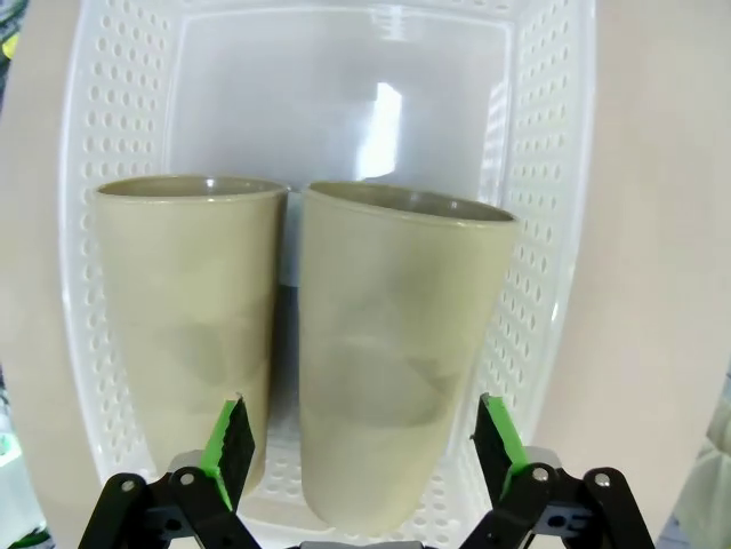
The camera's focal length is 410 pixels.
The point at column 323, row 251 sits one hundred forty millimetres from the camera.
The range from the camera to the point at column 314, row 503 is one hundred ninety-two millimetres.
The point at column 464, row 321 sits one hundred thirty-nine millimetres from the camera.
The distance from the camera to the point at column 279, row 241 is one hundred seventy-five millimetres.
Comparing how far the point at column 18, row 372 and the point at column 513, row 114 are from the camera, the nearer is the point at column 513, row 114.
